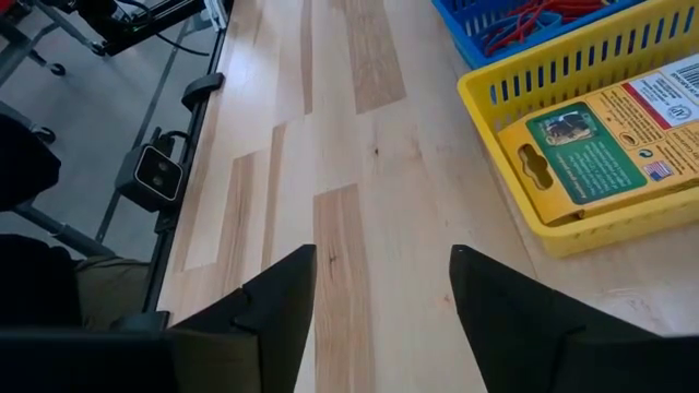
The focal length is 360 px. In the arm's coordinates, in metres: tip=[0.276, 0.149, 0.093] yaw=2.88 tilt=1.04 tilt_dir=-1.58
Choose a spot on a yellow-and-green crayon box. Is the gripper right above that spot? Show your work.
Yellow-and-green crayon box: pixel (595, 147)
Spot straight below the gripper: (448, 341)
Error right in the picture ≈ 0.097 m
Error up in the picture ≈ 0.085 m
Picture right, in the arm's axes = (cos(yaw), sin(yaw)) = (cos(2.88), sin(2.88)) = (-0.966, 0.259)
Picture up, in the arm's axes = (-sin(yaw), cos(yaw)) = (-0.259, -0.966)
Move = error right * picture right + error up * picture up = 0.097 * (-0.966, 0.259) + 0.085 * (-0.259, -0.966) = (-0.116, -0.057) m
Goal = tip + move = (0.276, 0.149) + (-0.116, -0.057) = (0.160, 0.092) m
Length of the move = sqrt((-0.116)^2 + (-0.057)^2) = 0.129 m
Lined up (within 0.02 m)? 0.129 >= 0.02, so no
